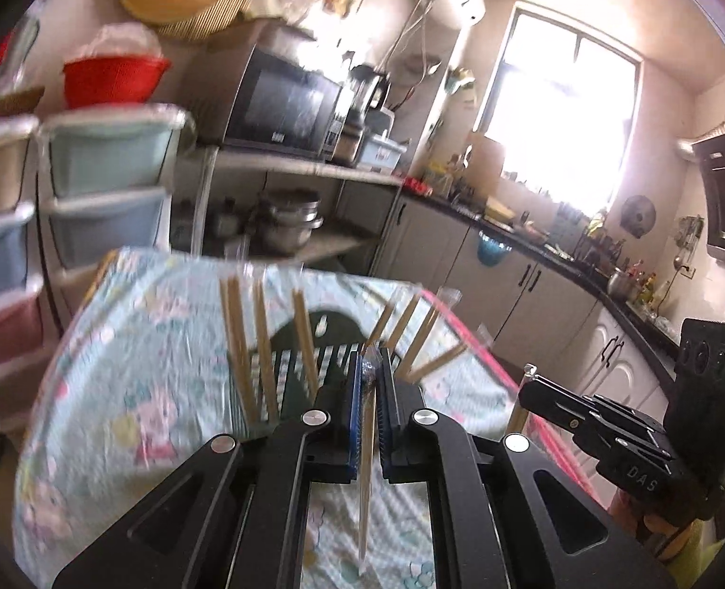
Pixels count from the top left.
Which would the camera see as farther away: the spot at (194, 444) or the spot at (229, 517)? Reply in plain English.
The spot at (194, 444) lies farther out.
Range to the spot at (305, 179), in inches? Reply in plain English.
Estimated at 55.8 inches.
Does the spot at (162, 292) appear closer to the camera than the spot at (482, 301) in this picture? (yes/no)
yes
Which one is deeper in the image, the spot at (439, 215) or the spot at (171, 426)? Reply in plain English.
That's the spot at (439, 215).
